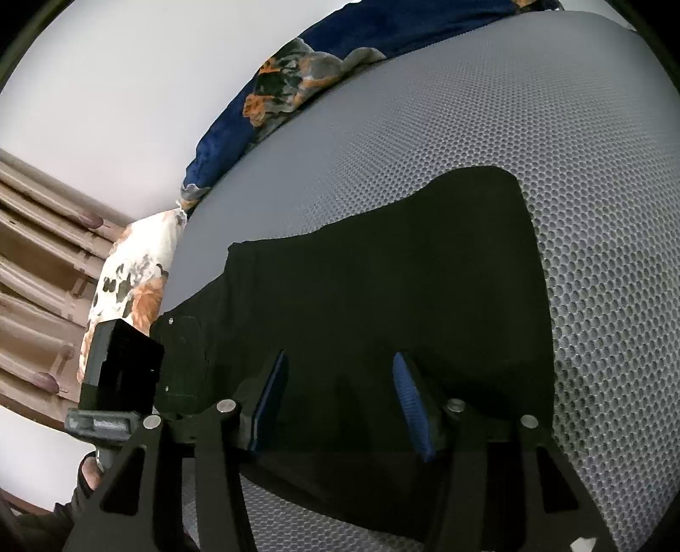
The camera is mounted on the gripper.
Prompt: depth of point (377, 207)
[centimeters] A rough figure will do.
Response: The depth is 21 centimeters.

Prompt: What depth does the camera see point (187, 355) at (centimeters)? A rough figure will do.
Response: Looks like 31 centimeters.

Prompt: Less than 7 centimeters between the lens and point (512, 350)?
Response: Nope.

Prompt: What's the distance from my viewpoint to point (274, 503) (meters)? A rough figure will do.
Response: 0.16 meters, roughly.

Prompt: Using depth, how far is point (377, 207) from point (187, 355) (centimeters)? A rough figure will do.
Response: 31 centimeters

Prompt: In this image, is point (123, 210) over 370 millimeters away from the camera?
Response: Yep.

